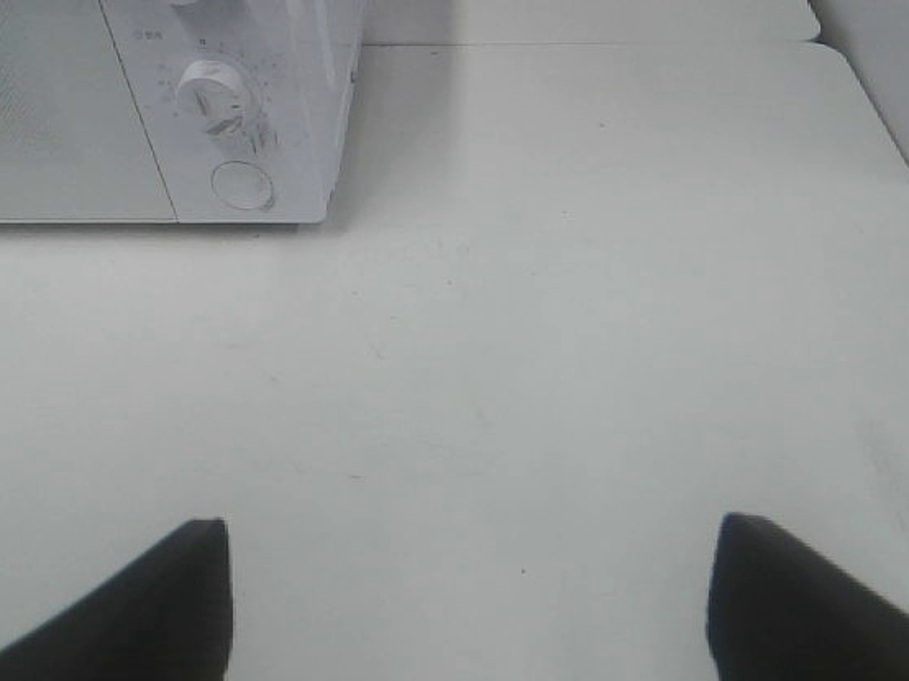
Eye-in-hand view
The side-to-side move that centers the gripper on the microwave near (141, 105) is 17.3 cm to the left.
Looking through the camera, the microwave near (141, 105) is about 45.9 cm away.
